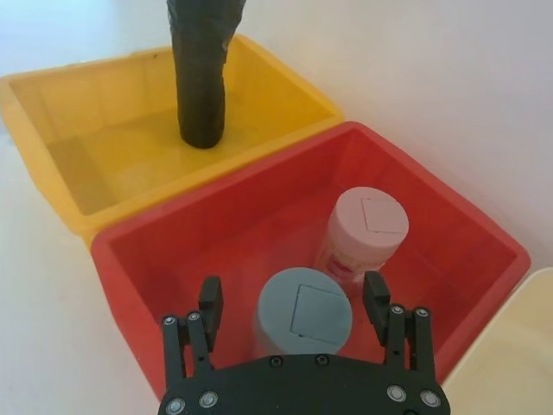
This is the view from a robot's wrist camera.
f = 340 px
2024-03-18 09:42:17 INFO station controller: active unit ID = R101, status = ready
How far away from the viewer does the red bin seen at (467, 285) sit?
289mm, roughly.

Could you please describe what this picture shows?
The picture shows a black two-fingered gripper positioned above a bin that holds two lidded containers, with other bins on either side.

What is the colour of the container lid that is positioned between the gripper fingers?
Bluish grey

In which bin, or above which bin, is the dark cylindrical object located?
The yellow bin

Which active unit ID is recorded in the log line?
R101

